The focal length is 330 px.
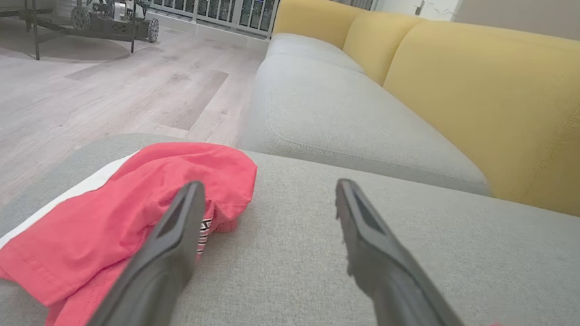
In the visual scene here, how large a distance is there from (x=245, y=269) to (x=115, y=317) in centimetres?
23.1

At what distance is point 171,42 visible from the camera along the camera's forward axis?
3000 mm

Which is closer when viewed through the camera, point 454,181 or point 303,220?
point 303,220

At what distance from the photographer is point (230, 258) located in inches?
11.43

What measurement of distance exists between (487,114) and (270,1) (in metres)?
3.378

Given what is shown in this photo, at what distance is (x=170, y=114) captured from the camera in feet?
4.934

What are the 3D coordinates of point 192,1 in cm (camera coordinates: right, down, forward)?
(-111.0, -186.4, 373.9)

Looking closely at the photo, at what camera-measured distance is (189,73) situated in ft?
7.248

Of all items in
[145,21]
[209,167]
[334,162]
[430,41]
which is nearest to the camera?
[209,167]

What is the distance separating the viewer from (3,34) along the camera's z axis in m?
1.963

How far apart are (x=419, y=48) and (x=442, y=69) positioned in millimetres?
284

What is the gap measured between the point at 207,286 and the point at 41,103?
1442 millimetres

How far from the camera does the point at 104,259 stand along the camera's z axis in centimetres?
22.0

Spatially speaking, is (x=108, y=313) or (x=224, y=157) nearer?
(x=108, y=313)

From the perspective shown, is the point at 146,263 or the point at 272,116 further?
the point at 272,116

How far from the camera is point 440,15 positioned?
1971 mm

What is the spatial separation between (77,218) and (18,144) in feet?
3.368

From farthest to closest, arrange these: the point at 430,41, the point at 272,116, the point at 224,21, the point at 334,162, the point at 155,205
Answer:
the point at 224,21, the point at 430,41, the point at 272,116, the point at 334,162, the point at 155,205

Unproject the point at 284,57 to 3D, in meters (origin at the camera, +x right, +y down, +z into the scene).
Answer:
(-0.025, -0.472, 1.492)

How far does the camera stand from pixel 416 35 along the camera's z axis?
59.28 inches

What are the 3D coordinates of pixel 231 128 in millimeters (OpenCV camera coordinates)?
(-267, -160, 1528)

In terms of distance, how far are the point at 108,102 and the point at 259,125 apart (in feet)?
3.341

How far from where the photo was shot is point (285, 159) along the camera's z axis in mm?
523
